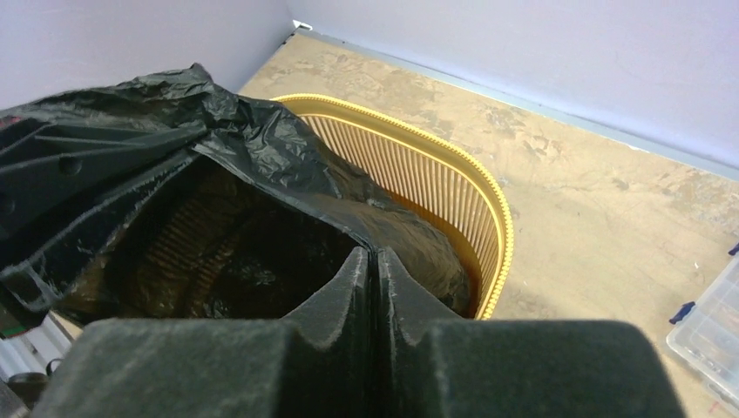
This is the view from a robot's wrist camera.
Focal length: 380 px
Which side of centre, left or right, is the only one the part of the trash bag at pixel (219, 232) is present in?
Answer: left
If you push the trash bag at pixel (219, 232) toward the centre of the photo, on which side of it are you, left or right?
Answer: left
